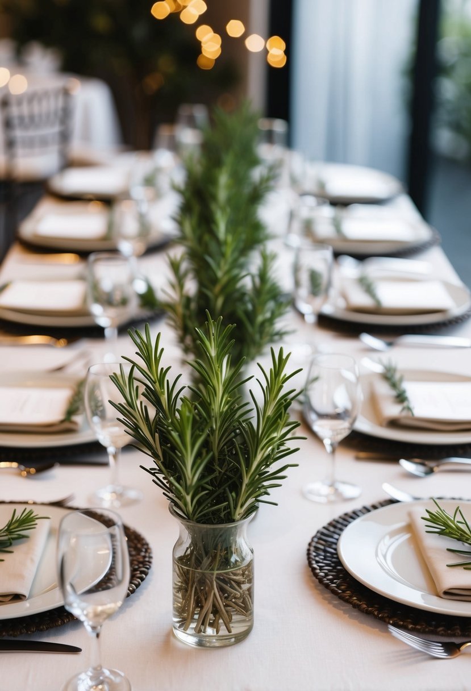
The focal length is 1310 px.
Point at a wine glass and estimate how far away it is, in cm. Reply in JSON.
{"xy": [332, 416], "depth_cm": 148.4}
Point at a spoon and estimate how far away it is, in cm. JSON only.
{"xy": [415, 341], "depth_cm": 189.6}
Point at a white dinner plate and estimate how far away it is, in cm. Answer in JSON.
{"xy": [88, 244], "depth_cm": 237.0}
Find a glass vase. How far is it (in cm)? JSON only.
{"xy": [212, 583], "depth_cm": 126.8}
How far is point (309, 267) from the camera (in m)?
1.847
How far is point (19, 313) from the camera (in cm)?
197.9
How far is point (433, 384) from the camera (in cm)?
171.4
